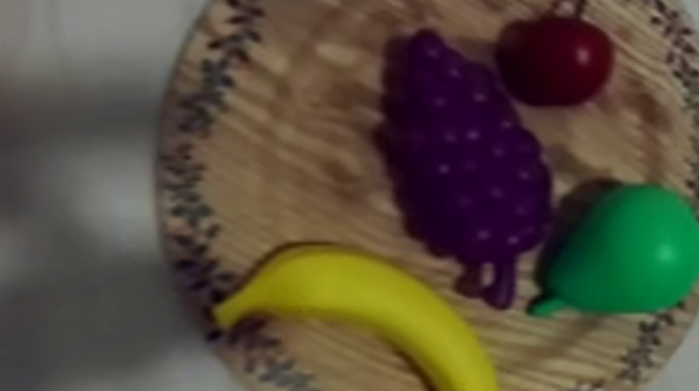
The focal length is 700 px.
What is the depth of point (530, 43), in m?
0.34
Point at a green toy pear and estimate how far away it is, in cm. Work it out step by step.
Location: (626, 247)
Edge pixels: (615, 184), (618, 313)
Size in the image = √((618 - 615)² + (313 - 184)²) = 129 px
Real size ≈ 6.7 cm
Depth = focal length · real size / size in the image = 700 · 6.7 / 129 = 36.4 cm
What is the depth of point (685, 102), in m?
0.39
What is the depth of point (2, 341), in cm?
31.6
